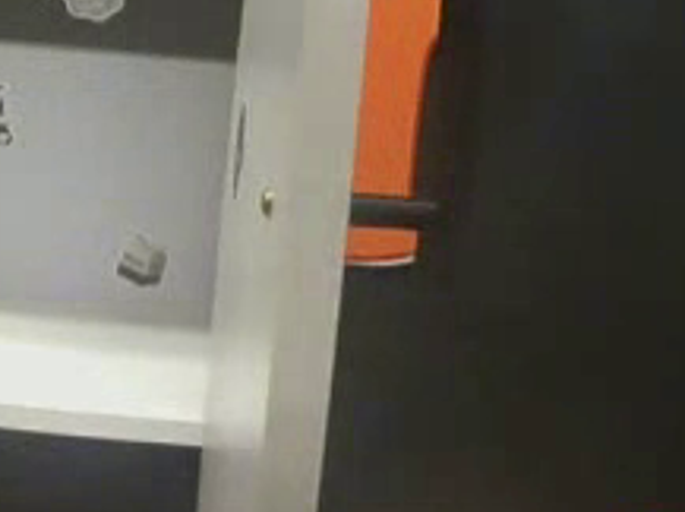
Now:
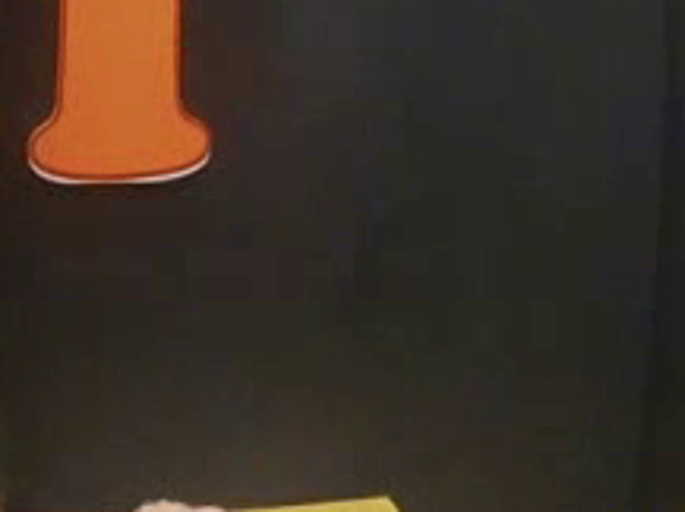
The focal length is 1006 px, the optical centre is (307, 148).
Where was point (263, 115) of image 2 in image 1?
[492, 210]
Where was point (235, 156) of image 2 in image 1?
[463, 246]
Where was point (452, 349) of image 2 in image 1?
[631, 432]
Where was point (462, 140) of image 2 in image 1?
[660, 244]
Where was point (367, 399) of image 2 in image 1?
[551, 474]
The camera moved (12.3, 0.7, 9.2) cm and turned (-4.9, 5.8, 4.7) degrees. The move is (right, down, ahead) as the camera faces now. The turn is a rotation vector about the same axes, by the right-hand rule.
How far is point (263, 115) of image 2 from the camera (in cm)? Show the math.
Same point in image 1: (492, 210)
Lens distortion: too large to triangulate
Depth by eye ≈ 90.0 cm
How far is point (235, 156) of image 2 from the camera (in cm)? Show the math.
Same point in image 1: (463, 246)
Lens distortion: too large to triangulate
Depth by eye ≈ 89.7 cm
